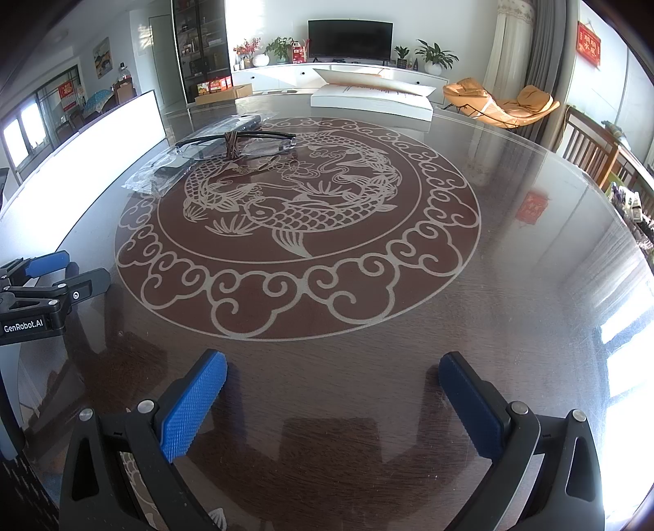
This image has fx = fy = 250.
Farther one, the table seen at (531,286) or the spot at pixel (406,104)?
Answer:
The spot at pixel (406,104).
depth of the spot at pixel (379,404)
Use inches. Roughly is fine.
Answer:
~4 in.
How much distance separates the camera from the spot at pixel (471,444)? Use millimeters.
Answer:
~93 mm.
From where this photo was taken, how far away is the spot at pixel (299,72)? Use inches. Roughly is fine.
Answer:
~84 in.
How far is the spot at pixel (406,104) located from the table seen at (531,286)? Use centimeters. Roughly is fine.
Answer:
~37 cm.
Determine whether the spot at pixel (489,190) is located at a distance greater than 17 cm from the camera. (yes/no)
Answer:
Yes.
